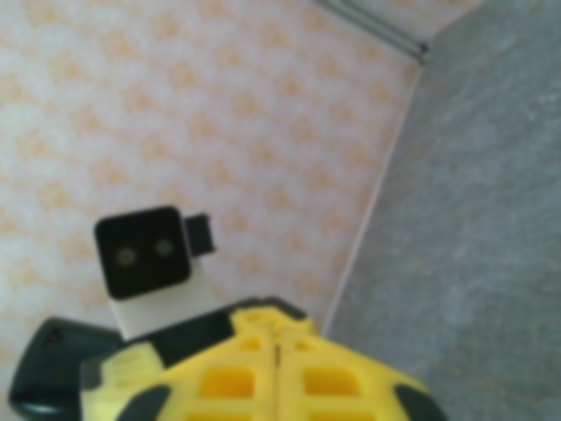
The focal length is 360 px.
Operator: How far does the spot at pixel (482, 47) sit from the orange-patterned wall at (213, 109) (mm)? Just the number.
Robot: 453
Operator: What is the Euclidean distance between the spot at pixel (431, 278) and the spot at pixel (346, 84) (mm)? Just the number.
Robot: 449
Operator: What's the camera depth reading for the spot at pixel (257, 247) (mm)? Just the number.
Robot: 717
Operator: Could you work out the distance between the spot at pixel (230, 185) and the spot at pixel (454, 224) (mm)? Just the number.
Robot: 403
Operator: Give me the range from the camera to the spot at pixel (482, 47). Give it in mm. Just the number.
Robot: 530
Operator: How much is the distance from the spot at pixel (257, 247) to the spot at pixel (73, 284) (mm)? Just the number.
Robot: 334
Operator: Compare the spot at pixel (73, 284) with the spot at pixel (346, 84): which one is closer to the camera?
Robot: spot at pixel (73, 284)
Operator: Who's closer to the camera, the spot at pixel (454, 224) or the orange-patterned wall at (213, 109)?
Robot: spot at pixel (454, 224)
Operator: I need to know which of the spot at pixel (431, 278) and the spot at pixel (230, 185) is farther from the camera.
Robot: spot at pixel (230, 185)
